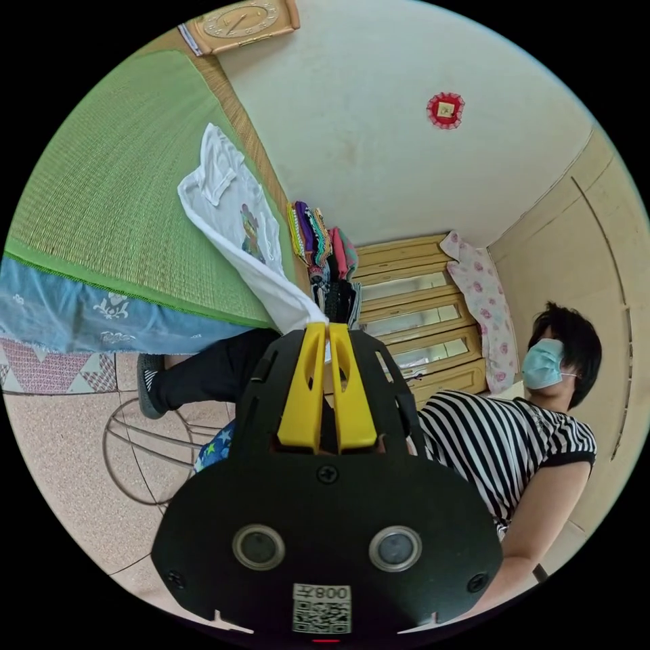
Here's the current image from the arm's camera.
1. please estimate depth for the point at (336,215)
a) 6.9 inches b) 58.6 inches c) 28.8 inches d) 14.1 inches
b
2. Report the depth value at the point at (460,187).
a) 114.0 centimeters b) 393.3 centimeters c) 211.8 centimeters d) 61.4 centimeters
a
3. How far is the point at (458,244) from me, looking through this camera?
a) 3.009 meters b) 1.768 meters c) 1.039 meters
b
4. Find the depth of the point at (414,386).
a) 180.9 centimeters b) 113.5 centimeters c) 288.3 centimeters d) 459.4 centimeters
a
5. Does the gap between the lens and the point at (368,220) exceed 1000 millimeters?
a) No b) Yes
b
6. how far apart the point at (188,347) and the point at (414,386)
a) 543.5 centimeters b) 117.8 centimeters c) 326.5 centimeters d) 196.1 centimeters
d
